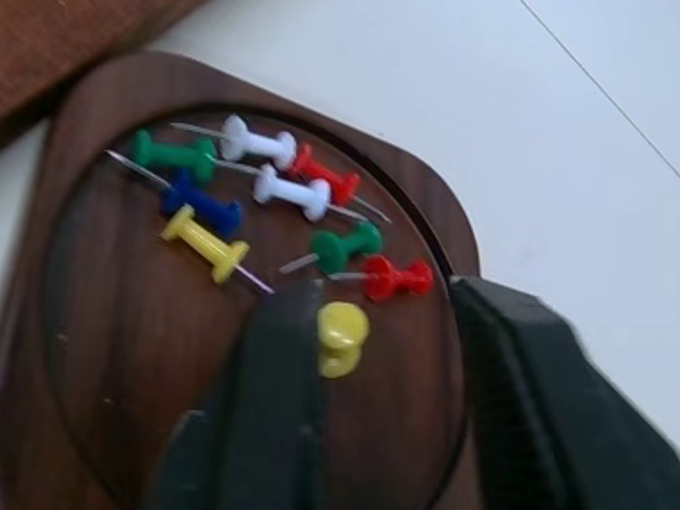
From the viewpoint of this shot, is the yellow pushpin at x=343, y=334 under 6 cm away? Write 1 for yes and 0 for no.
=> 0
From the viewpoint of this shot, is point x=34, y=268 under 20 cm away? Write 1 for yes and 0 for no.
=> 1
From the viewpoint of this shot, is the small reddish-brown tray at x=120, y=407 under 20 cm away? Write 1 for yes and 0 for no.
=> 1
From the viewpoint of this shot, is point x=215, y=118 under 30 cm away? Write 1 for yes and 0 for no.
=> 1
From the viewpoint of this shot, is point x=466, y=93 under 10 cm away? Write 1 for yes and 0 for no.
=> 0
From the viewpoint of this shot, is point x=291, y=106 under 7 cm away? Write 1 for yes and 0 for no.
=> 0
